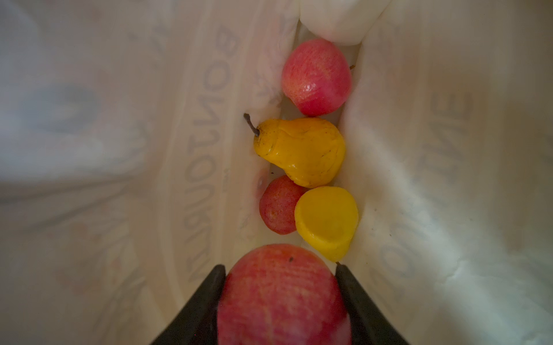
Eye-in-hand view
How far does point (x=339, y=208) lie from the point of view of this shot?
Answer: Roughly 162 millimetres
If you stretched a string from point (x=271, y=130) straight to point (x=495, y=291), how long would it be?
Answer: Roughly 163 millimetres
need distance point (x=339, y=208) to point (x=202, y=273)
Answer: Roughly 124 millimetres
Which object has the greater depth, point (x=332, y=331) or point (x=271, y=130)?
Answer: Point (x=271, y=130)
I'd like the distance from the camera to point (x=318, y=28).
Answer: Roughly 167 millimetres
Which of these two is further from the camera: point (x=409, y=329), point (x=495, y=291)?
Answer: Point (x=409, y=329)
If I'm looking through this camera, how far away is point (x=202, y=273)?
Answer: Roughly 160 millimetres
